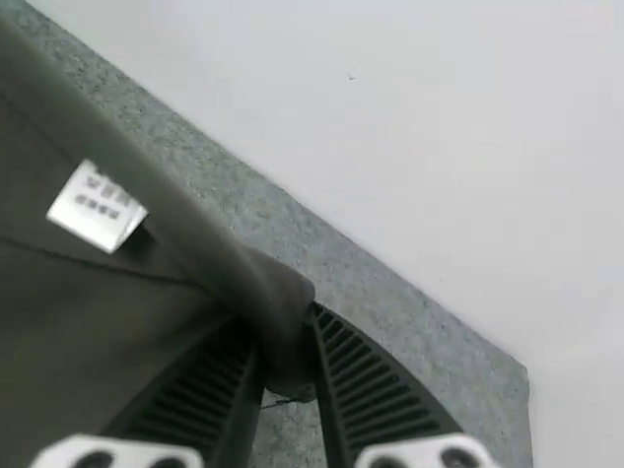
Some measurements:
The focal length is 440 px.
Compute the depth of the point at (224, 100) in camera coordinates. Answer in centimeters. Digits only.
37.4

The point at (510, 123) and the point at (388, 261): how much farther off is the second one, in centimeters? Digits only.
13.6

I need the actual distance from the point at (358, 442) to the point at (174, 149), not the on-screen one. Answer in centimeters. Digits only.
32.8

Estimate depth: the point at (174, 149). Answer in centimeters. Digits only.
36.6

